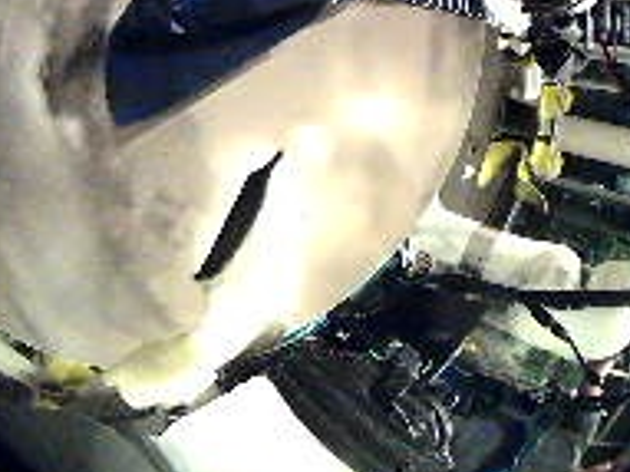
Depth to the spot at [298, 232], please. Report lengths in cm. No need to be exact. 25cm
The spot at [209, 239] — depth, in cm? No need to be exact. 20cm
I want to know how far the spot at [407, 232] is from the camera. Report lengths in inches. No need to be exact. 15in
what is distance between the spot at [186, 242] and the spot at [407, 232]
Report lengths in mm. 300mm
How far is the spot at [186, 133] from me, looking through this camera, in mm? 150mm
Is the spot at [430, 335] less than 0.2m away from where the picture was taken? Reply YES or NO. NO
